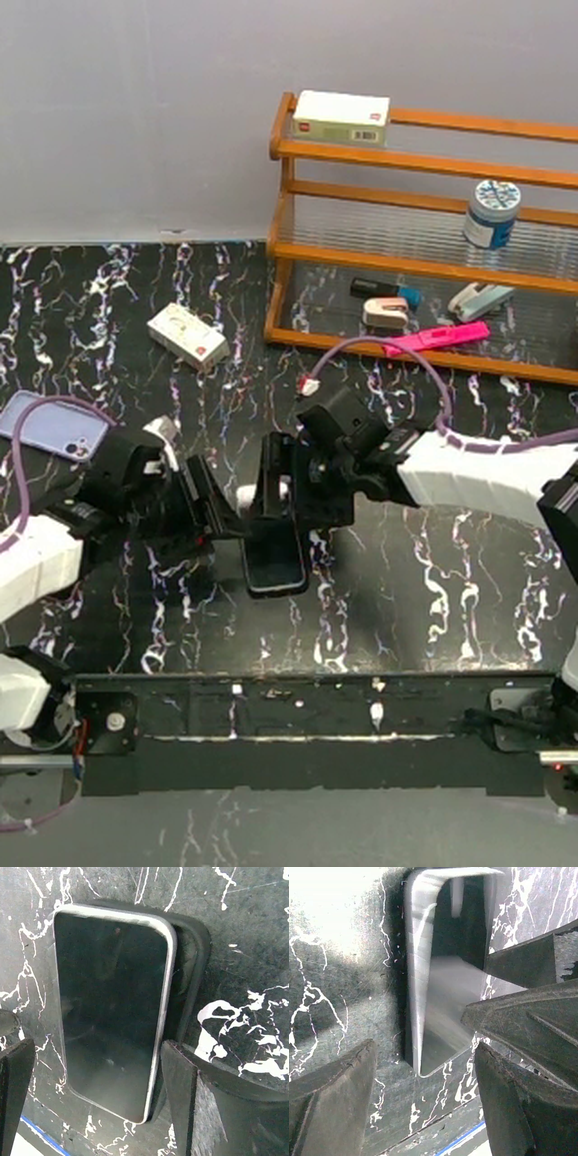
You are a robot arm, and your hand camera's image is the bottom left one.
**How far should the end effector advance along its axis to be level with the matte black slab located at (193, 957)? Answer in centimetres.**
1.5cm

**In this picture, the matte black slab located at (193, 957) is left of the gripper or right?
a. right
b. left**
a. right

